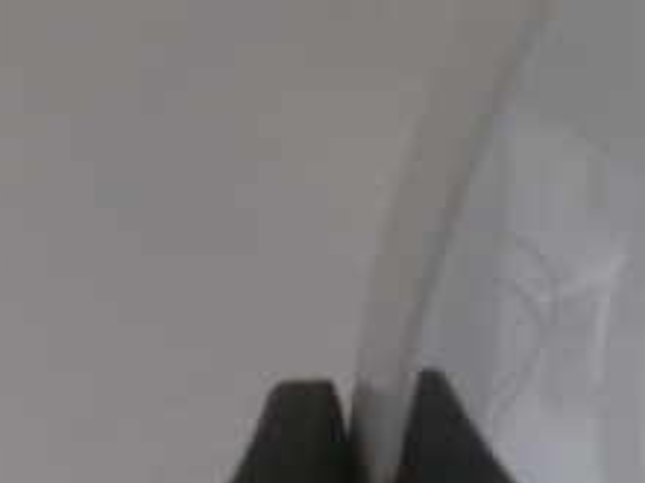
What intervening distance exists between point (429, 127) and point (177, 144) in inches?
1.66

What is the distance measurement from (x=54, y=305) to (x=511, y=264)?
118 millimetres

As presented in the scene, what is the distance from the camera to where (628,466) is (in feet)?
0.403

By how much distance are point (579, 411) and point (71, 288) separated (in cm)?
11.5

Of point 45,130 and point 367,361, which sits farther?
point 367,361

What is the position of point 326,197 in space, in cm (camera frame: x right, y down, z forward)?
(0.1, -0.7, 22.0)

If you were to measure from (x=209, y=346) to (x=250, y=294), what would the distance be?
0.037 ft

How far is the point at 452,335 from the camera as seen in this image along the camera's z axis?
0.114 metres

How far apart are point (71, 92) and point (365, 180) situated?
5.0 cm

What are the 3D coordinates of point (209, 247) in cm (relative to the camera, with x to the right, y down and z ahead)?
(-1.9, 0.1, 21.8)

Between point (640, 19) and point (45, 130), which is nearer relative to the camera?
point (640, 19)

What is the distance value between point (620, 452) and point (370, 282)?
0.106 meters

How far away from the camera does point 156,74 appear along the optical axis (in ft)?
0.683

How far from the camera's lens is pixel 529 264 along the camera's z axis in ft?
0.373

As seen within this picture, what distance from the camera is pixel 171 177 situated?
21.4cm

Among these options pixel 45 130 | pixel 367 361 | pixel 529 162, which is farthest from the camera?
pixel 367 361

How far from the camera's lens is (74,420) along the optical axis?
22.1 centimetres

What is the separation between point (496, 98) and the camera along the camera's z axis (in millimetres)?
220

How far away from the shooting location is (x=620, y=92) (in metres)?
0.113

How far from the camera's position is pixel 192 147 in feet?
0.698

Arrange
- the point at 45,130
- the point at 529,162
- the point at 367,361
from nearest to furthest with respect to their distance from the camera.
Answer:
the point at 529,162 → the point at 45,130 → the point at 367,361

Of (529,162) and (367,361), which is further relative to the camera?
(367,361)

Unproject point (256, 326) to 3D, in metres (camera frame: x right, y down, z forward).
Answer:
(-0.011, 0.014, 0.224)
